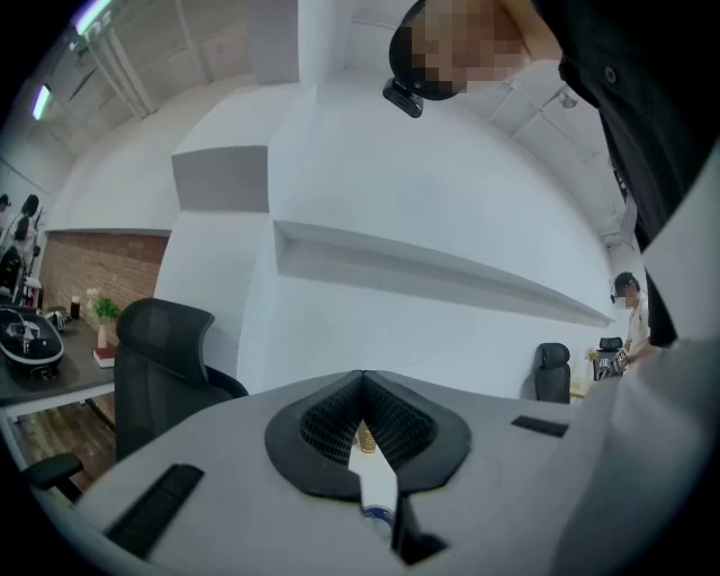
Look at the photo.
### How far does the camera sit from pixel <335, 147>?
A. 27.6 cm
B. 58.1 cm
B

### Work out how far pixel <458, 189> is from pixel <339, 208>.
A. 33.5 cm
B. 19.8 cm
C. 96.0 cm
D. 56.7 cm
D

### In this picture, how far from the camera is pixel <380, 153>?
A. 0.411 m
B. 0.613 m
B

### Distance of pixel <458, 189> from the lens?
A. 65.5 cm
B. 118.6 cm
A

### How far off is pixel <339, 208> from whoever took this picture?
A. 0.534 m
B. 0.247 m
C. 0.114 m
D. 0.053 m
A

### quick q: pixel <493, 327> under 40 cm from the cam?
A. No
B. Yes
A

